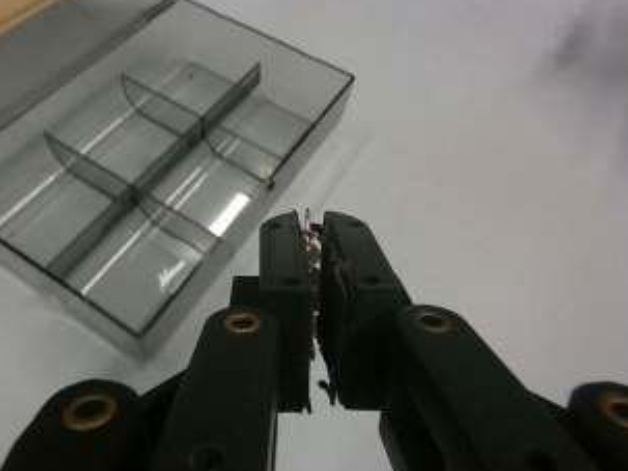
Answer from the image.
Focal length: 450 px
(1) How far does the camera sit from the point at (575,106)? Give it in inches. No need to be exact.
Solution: 14
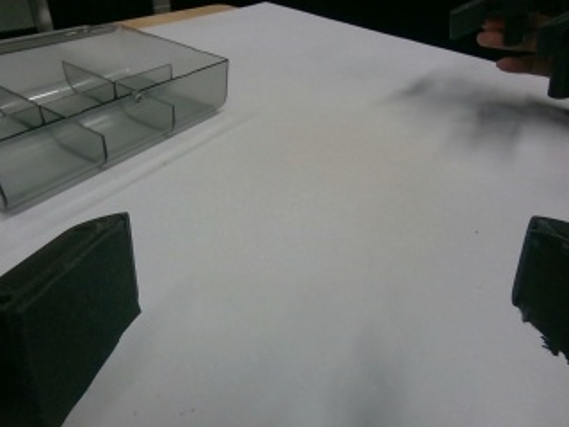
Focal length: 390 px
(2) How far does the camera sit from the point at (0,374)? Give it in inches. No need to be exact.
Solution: 2
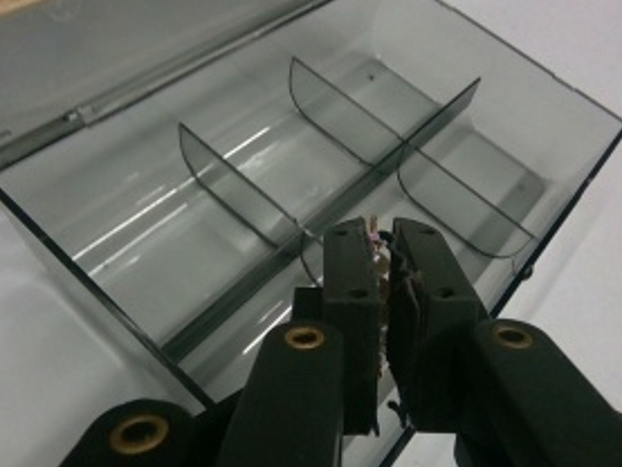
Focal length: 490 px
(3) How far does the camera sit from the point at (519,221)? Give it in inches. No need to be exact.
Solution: 8
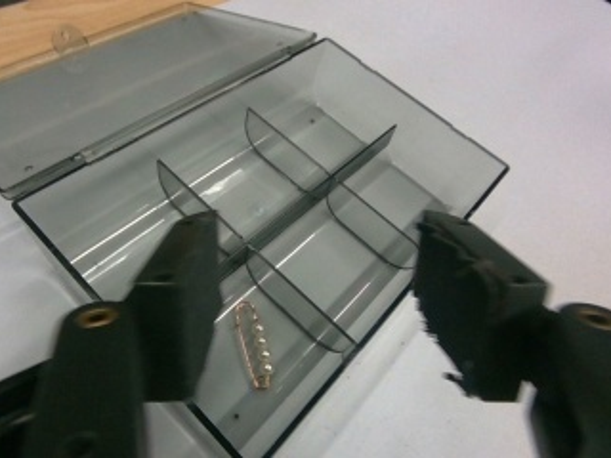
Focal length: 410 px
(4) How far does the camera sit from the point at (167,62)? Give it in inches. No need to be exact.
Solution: 10
